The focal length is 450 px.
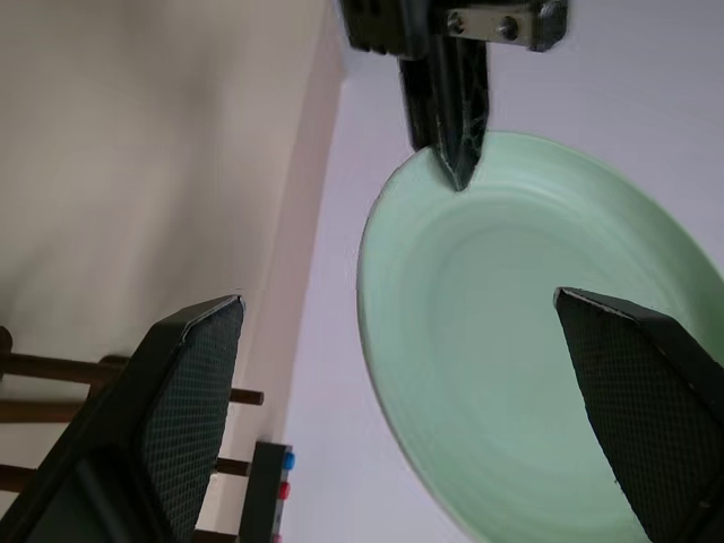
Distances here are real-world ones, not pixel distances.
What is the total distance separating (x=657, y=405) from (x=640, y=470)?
0.038ft

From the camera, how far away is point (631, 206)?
221 millimetres

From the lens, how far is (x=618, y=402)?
78 mm

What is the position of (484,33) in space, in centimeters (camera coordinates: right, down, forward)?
(4.3, -8.1, 14.8)

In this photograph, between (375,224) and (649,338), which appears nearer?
(649,338)

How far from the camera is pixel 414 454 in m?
0.129

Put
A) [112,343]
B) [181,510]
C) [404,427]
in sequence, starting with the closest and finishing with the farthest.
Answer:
[181,510] < [404,427] < [112,343]

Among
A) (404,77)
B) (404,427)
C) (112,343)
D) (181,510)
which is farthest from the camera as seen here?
(112,343)

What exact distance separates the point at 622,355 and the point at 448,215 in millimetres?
123

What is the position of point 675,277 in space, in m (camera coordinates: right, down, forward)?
(0.156, 0.001, 0.216)

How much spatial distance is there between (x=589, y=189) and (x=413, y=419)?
155mm

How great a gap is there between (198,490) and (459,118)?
0.558 ft

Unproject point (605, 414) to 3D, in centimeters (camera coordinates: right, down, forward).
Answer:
(4.6, 2.6, 8.2)

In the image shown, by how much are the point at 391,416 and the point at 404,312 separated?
0.139 ft

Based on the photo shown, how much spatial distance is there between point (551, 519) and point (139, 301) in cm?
25.4

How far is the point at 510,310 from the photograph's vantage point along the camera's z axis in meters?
0.190

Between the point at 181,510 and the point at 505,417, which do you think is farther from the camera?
the point at 505,417

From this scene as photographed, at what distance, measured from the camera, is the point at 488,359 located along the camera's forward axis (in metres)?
0.174

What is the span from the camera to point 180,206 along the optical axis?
0.326 metres

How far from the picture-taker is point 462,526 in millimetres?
120

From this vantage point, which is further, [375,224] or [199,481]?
[375,224]

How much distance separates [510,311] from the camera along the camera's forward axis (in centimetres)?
18.9

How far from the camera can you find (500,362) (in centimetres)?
17.5
